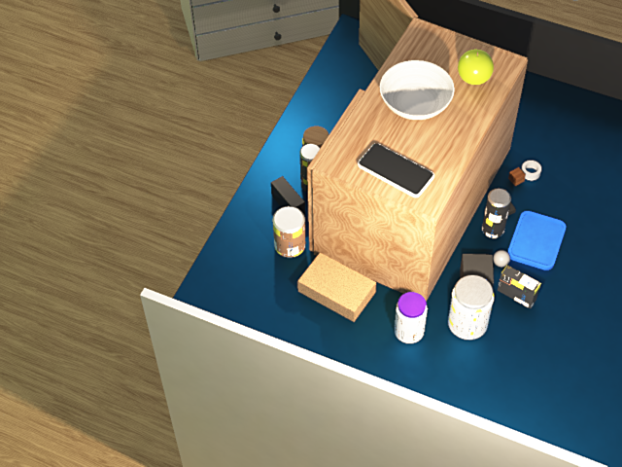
The distance between the lens and pixel 596,230 is 9.4 ft.
From the viewpoint of this photo, the jar at 410,317 is 8.5 ft away.
Ranking pixel 510,0 and the box at 336,286 by depth, the farther comes out as pixel 510,0.
Of pixel 179,351 and pixel 1,28, the lower depth value goes to pixel 179,351.
